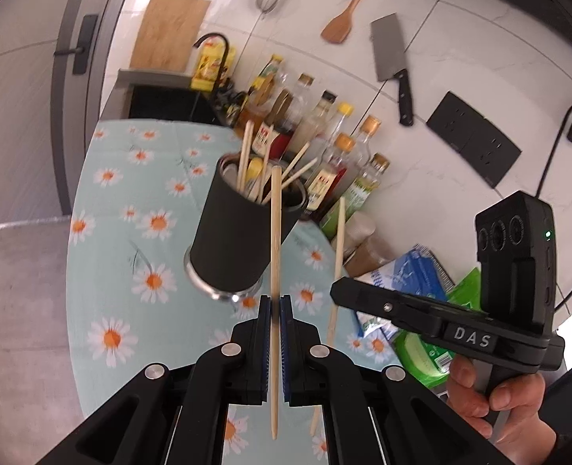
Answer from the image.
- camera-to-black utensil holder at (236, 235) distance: 24.6 centimeters.
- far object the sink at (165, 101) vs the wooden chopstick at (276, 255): The sink.
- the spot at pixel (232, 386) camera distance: 6.6 centimeters.
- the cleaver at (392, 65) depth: 38.9 centimeters.
